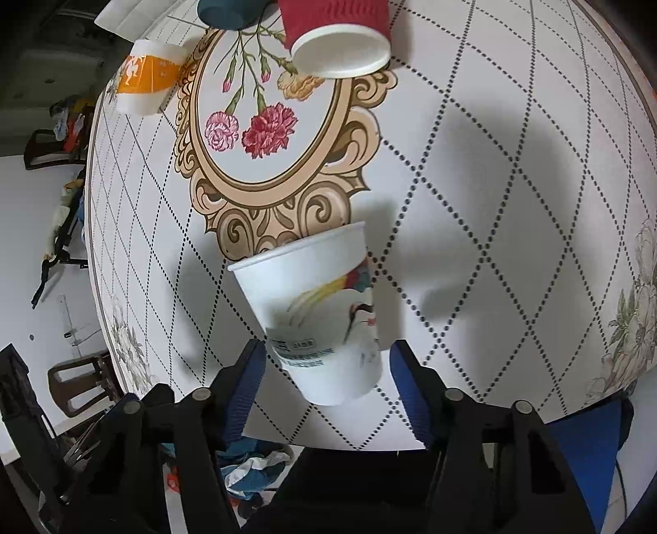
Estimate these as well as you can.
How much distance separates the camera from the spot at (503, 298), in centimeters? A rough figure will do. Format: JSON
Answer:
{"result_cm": 14}
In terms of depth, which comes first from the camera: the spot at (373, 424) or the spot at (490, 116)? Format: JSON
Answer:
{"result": "spot at (490, 116)"}
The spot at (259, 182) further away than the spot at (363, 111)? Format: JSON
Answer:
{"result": true}
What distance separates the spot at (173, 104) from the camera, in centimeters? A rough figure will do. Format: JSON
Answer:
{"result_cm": 20}
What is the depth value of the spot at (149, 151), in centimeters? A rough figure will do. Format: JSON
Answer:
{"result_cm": 22}
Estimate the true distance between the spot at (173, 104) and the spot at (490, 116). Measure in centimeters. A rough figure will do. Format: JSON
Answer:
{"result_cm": 31}
